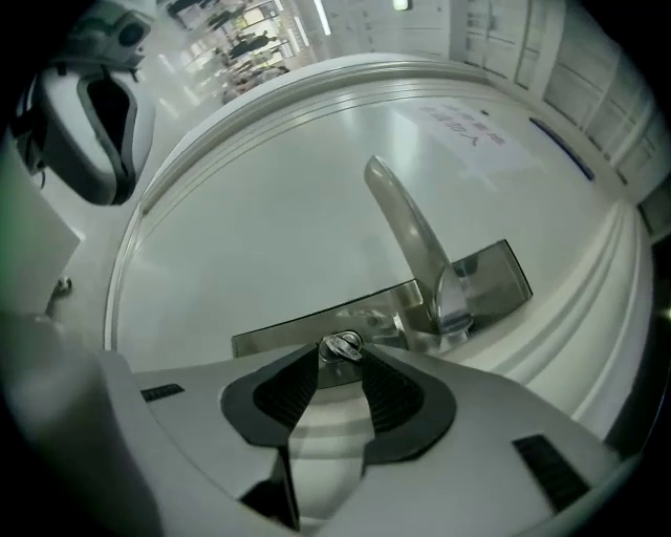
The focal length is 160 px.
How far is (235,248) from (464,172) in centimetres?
35.8

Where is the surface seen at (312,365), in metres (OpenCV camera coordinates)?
(-0.017, 0.069, 0.101)

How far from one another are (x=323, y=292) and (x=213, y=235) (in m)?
0.231

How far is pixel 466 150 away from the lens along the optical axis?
184mm

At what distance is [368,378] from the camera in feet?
0.315

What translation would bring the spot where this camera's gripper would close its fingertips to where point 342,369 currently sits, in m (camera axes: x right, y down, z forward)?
(0.011, 0.035, 0.017)

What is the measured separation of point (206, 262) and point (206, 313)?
0.084 m

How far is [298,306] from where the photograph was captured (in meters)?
0.157

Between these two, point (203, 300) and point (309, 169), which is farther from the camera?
point (309, 169)

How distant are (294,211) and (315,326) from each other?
0.156 m

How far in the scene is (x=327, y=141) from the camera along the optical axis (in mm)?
255

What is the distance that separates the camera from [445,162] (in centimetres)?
18.6

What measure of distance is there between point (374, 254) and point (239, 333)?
0.580 ft

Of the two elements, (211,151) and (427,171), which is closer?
(427,171)

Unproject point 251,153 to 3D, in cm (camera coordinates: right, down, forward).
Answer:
(-20.9, -27.9, 30.8)

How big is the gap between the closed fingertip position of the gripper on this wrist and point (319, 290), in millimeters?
62

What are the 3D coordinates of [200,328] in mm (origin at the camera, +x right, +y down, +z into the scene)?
(-192, 85, 174)

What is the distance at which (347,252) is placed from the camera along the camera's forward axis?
16.8cm

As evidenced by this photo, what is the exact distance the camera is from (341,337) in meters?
0.132

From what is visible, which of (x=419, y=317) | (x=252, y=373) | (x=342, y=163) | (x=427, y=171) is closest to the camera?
(x=252, y=373)

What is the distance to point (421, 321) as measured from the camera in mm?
123

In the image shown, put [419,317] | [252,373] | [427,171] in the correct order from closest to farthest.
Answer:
[252,373], [419,317], [427,171]

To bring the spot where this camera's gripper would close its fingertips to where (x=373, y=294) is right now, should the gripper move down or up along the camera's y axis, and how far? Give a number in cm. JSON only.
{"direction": "up", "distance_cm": 2.9}

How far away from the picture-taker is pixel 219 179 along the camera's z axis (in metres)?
0.300

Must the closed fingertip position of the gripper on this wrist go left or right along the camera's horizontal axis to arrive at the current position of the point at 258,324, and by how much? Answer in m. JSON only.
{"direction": "left", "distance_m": 0.080}

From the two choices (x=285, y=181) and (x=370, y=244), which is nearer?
(x=370, y=244)

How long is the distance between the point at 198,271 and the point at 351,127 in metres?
0.391
